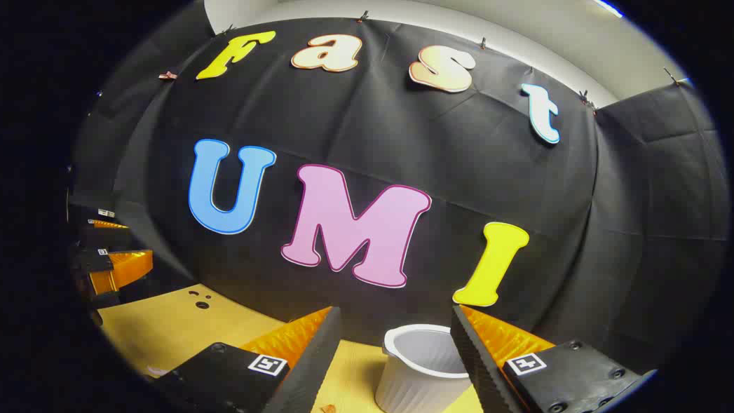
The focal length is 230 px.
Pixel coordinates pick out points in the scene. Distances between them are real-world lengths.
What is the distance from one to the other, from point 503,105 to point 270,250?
0.88 m

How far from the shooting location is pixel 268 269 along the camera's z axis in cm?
61.7

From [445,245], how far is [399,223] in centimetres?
14.7

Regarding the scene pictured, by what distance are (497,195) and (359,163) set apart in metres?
0.41

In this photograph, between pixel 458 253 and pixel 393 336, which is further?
pixel 458 253

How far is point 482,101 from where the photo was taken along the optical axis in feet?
1.83

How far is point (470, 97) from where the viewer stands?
1.847 ft

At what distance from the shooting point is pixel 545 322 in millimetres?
541

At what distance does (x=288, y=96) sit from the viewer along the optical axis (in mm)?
615

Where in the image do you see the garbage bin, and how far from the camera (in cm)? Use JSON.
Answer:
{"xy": [420, 375], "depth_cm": 26.2}

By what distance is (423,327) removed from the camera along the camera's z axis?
43.0 cm

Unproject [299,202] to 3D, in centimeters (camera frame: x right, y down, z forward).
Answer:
(-19.5, -1.4, 62.8)

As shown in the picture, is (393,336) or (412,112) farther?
(412,112)

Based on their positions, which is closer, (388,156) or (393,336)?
(393,336)

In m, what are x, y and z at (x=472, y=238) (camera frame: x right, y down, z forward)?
(0.296, 0.103, 0.574)

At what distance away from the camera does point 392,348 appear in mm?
326

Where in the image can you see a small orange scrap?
(329, 409)

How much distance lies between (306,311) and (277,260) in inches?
8.25

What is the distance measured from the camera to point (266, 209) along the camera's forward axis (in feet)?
1.96
